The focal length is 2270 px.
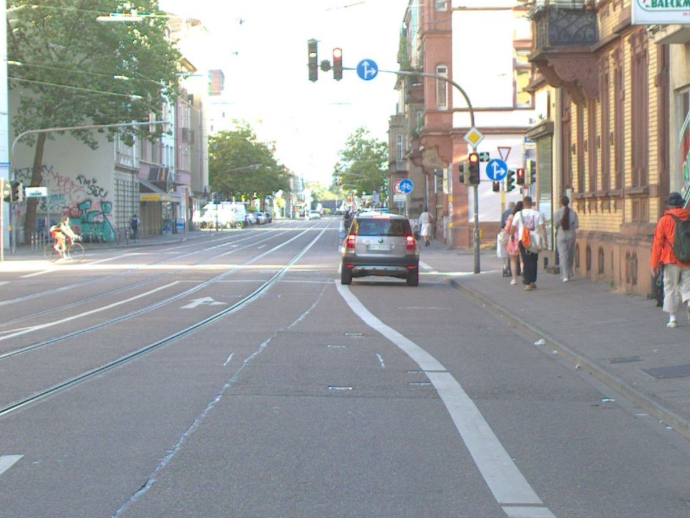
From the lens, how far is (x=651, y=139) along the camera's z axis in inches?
1526

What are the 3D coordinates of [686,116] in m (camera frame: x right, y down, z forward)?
(5.32, -2.20, 35.33)

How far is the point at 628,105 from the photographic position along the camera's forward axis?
146 ft

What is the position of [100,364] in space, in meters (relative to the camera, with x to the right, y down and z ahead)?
(-2.49, 1.07, 23.12)

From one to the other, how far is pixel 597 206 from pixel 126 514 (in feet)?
115

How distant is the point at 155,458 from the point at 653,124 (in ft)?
83.4

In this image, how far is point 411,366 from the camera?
74.8 ft

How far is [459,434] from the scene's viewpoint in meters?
16.0

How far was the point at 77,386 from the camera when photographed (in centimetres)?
2021

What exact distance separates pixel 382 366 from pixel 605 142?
25054mm

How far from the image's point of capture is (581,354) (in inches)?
982

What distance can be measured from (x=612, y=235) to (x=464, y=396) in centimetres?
2666

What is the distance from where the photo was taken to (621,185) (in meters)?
43.8

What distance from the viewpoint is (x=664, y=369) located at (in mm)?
21478

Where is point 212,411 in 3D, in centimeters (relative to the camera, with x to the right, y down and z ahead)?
(-102, 117, 1745)

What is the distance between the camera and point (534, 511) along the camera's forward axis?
12.1 meters
